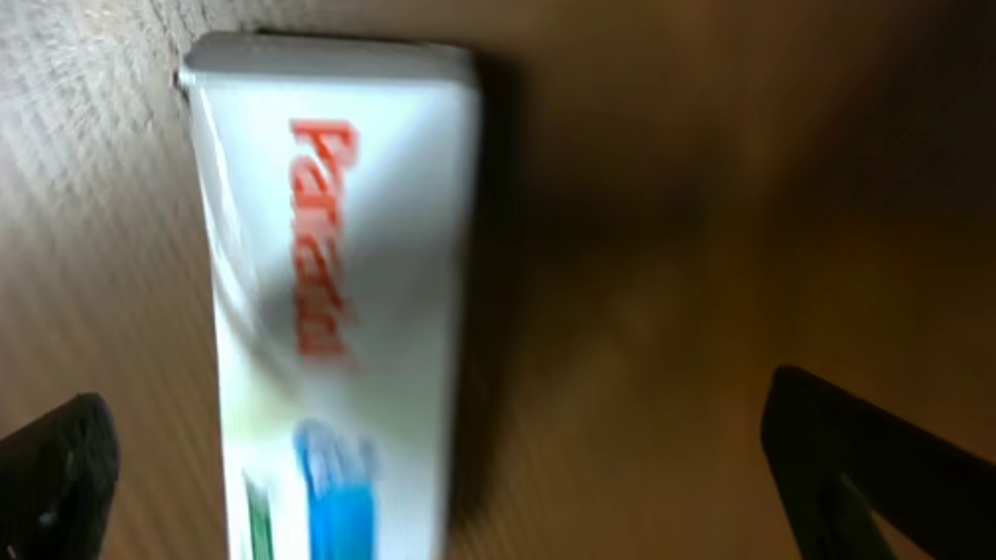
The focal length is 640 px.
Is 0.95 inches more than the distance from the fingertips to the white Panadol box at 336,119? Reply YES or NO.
NO
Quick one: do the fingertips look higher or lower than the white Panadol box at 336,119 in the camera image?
lower
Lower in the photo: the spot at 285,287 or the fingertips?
the fingertips
